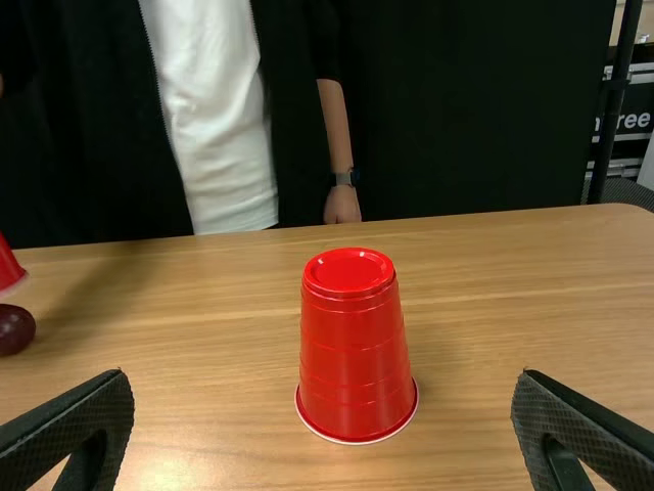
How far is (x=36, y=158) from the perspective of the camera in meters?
0.64

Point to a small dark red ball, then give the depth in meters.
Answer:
[15,329], 0.391 meters

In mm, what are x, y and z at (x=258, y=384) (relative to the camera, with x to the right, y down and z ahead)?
(-52, 115, 333)

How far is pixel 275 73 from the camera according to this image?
23.22 inches

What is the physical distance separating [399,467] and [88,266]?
513 millimetres

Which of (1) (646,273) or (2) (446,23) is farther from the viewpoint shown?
(2) (446,23)

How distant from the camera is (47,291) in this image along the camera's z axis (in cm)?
51.7

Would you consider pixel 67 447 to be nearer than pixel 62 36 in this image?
Yes

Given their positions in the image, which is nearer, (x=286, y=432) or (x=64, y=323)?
(x=286, y=432)

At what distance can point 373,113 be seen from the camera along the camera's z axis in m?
0.78

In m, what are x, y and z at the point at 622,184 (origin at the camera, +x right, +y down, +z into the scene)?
(1.428, -0.296, 1.852)

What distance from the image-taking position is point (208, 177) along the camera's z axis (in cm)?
62.5

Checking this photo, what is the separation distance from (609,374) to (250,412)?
0.919ft

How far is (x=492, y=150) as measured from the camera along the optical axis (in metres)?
0.82

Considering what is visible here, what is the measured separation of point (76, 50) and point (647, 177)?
2.39 meters

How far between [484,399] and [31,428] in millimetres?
299

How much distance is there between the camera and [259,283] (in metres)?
0.48

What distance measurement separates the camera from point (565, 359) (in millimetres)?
324
